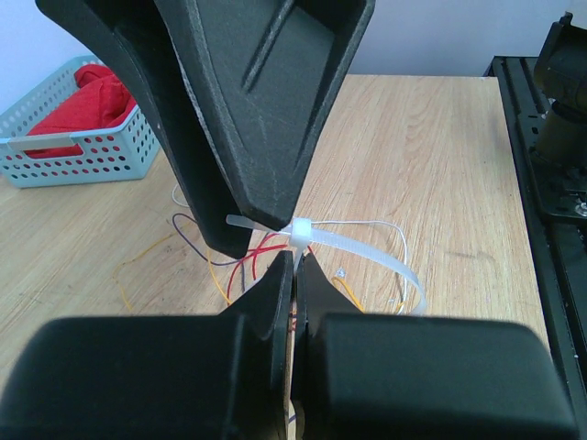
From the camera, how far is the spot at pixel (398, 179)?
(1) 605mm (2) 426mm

2

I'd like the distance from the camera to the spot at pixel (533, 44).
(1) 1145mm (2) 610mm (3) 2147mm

2

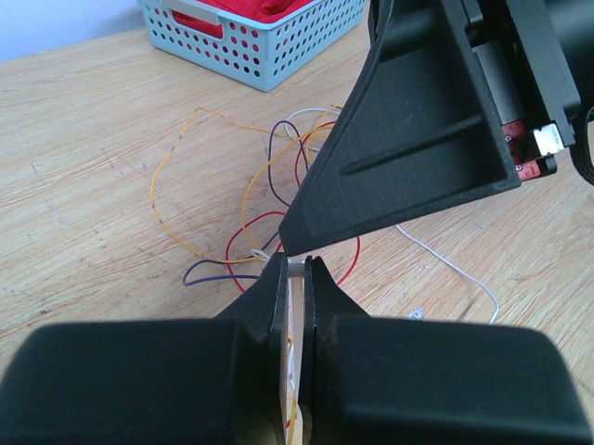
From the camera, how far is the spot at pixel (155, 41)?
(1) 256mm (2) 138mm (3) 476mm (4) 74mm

3

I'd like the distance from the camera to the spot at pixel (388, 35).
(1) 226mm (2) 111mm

2

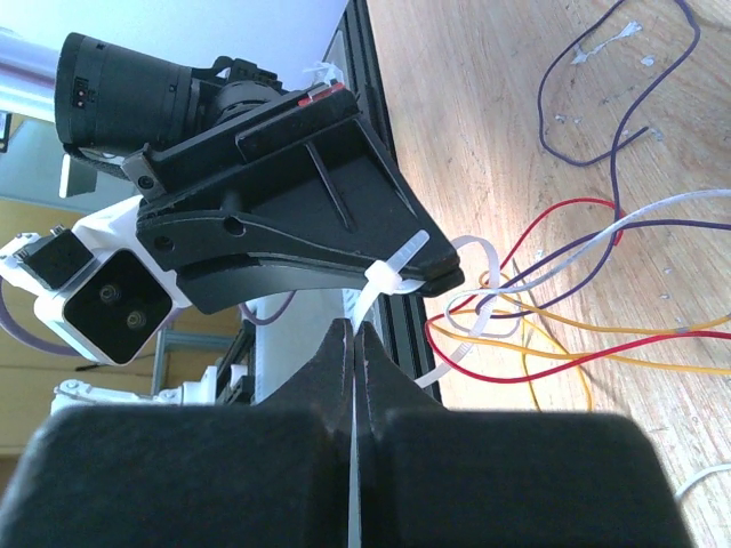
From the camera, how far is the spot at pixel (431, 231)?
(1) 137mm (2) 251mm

1

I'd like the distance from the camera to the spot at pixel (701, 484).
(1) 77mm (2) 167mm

2

